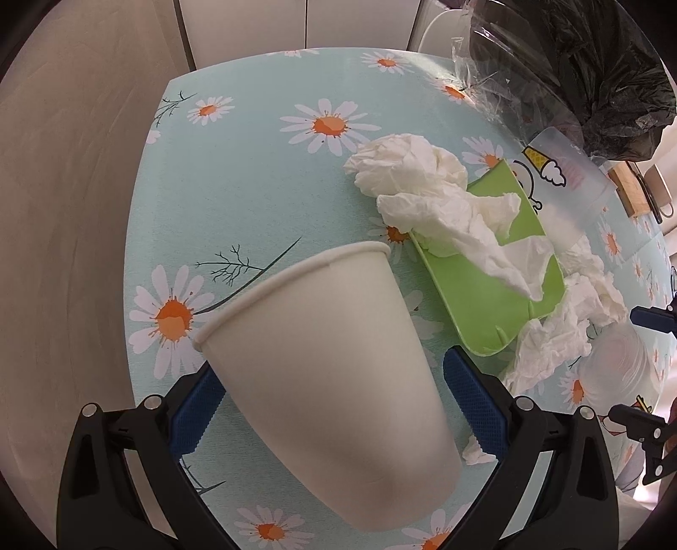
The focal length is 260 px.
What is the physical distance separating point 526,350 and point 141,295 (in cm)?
19.7

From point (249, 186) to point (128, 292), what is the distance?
0.317 feet

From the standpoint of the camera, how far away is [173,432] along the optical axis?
0.184 ft

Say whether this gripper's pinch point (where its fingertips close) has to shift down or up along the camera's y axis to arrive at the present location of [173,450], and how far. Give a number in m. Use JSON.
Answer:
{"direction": "down", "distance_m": 0.017}

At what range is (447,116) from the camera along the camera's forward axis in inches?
6.98

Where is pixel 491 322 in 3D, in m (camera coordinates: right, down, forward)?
(0.068, 0.021, 0.101)

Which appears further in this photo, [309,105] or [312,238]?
[309,105]

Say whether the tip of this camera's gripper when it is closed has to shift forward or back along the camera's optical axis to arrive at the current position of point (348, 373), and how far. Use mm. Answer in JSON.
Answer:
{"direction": "back", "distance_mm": 70}

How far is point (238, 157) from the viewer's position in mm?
146

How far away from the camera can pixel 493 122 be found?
0.606ft

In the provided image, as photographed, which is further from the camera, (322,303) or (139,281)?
(139,281)

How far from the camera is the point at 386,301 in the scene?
72 millimetres

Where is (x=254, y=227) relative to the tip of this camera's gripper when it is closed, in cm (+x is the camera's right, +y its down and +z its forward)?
(-4.4, -6.0, 0.2)

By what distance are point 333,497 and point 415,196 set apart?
11.5 centimetres

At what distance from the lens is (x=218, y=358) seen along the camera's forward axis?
0.214ft

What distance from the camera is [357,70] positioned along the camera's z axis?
0.615ft

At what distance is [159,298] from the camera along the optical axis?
117mm

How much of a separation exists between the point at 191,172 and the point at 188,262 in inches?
2.50

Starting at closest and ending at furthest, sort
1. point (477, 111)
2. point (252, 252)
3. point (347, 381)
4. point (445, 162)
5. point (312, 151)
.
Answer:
1. point (347, 381)
2. point (445, 162)
3. point (252, 252)
4. point (312, 151)
5. point (477, 111)

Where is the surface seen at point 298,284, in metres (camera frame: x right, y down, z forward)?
(-0.009, 0.002, 0.061)

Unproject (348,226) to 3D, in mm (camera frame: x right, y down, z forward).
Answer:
(6, -26, 137)

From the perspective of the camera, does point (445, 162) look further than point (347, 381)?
Yes

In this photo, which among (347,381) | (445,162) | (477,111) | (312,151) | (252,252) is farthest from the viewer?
(477,111)

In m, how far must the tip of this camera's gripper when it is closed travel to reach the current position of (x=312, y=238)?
0.055

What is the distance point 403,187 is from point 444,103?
0.162 metres

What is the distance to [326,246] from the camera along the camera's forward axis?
133 mm

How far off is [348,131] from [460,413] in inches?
7.34
